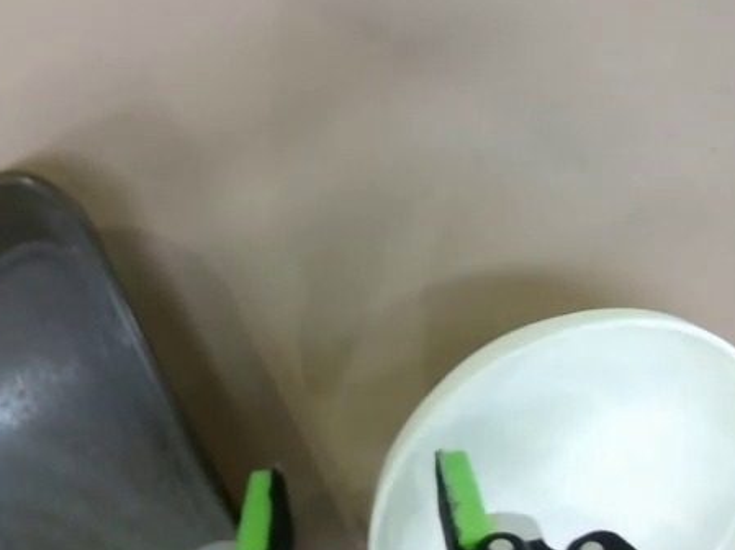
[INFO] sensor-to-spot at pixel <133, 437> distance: 16.5 cm
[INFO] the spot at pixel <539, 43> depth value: 15.5 cm
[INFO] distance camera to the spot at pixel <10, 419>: 16.0 cm
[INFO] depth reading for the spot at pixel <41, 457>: 16.4 cm
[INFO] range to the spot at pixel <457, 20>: 15.2 cm
